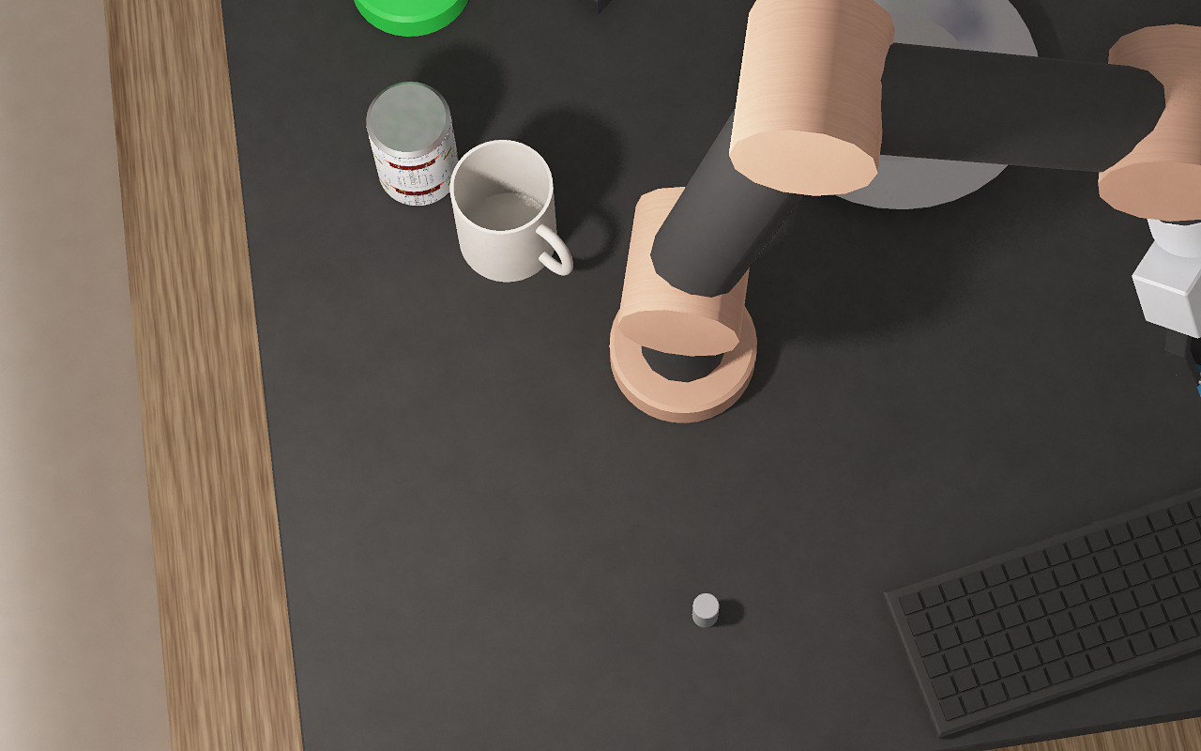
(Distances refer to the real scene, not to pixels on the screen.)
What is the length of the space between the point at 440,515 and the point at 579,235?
0.289 m

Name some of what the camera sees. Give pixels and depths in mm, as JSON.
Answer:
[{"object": "mug", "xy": [505, 203], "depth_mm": 2116}]

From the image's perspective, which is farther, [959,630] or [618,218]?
[618,218]

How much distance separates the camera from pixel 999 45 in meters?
2.152

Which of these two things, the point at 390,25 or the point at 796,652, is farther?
the point at 390,25

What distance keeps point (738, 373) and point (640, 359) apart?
8.7 cm

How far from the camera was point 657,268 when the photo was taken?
183.5cm

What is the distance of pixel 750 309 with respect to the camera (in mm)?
2082

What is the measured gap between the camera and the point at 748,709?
196.1cm

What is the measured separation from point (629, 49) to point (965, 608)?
23.98 inches

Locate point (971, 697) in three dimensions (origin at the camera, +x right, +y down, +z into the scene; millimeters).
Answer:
(310, 268, 1944)

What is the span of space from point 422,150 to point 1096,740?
4.138ft

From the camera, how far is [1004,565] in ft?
6.504

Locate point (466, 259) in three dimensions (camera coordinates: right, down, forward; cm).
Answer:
(-12.0, -10.4, 209.4)

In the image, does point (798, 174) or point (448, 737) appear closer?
point (798, 174)

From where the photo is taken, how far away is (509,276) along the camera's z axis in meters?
2.082

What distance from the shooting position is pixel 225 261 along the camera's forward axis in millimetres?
3036

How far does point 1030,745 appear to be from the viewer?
110.55 inches
